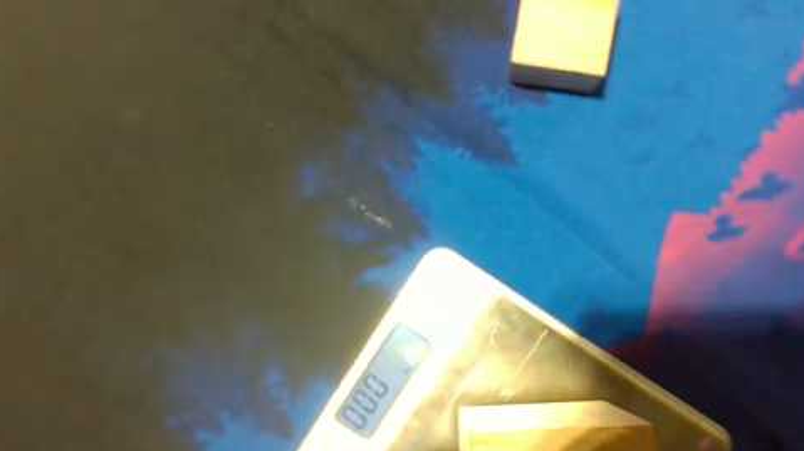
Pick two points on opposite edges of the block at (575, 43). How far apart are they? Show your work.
Actual size ≈ 3.1 cm
Endpoints: (516, 35), (612, 49)
Apparent size = √((612 - 516)² + (49 - 35)²) = 97 px
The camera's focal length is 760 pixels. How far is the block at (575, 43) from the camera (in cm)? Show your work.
Depth = focal length · actual size / apparent size = 760 · 3.1 / 97 = 24.3 cm
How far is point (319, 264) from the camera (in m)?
0.280
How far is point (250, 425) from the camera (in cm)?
28.5
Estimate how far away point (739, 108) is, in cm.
26.8
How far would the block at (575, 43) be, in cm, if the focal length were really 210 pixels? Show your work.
Depth = focal length · actual size / apparent size = 210 · 3.1 / 97 = 6.7 cm
